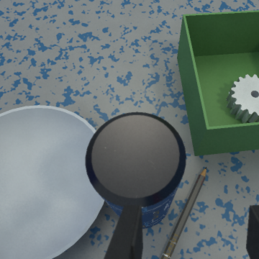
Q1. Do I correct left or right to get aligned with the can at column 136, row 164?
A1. left

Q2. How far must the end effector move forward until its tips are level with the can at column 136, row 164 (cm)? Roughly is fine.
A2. ~4 cm

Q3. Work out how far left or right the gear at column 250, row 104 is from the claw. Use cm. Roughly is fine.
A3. right: 7 cm

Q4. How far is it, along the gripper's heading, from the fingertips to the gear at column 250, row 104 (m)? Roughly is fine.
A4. ~0.19 m

